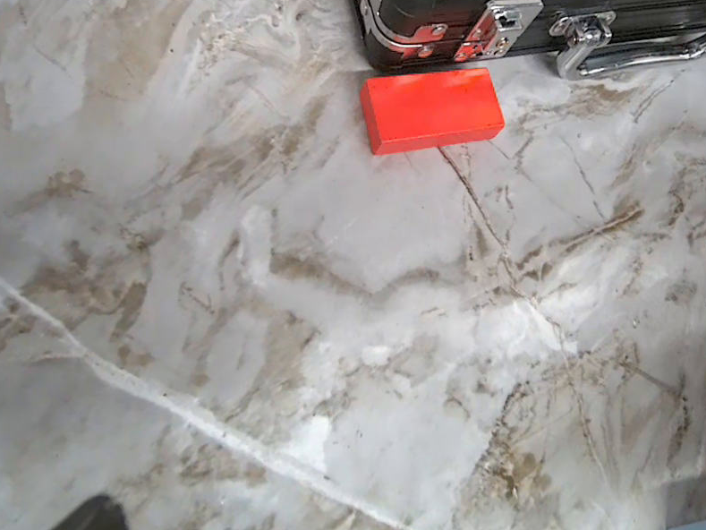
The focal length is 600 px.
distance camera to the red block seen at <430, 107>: 267 mm
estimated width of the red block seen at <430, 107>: 32 mm
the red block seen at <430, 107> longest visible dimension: 62 mm
